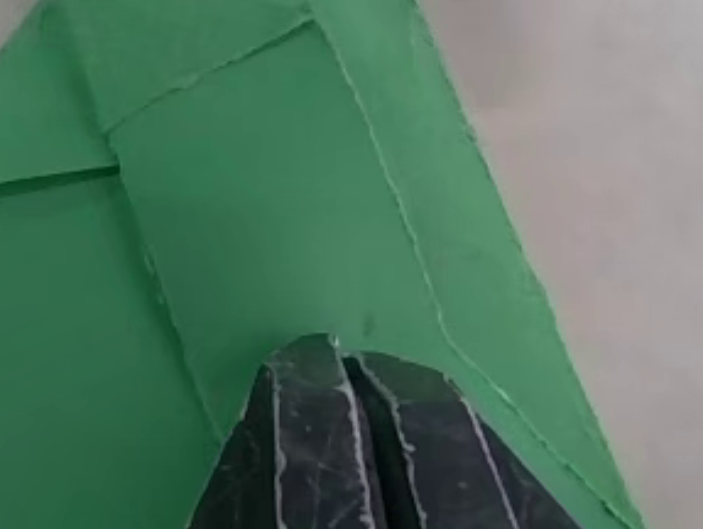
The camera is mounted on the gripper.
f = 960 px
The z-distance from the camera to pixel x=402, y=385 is 8.8 cm.
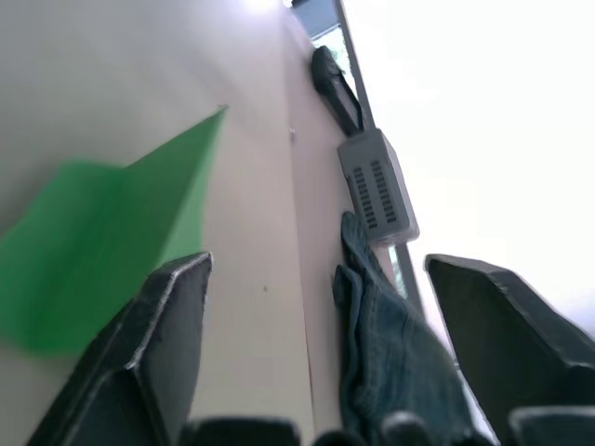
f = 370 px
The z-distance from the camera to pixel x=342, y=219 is 50.3 cm.
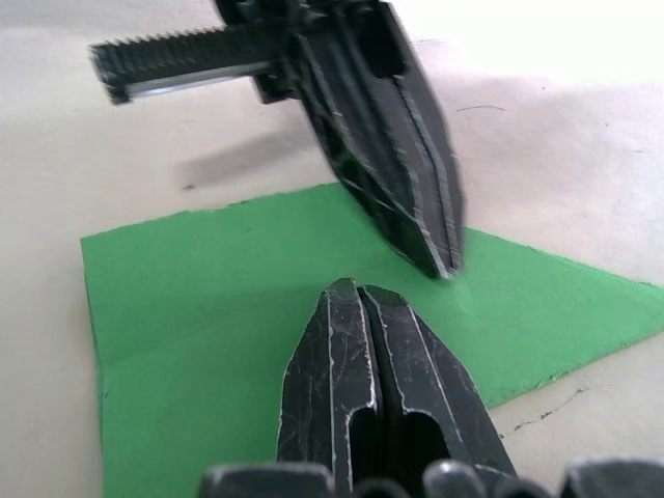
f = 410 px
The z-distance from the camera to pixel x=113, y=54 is 10.5 cm.
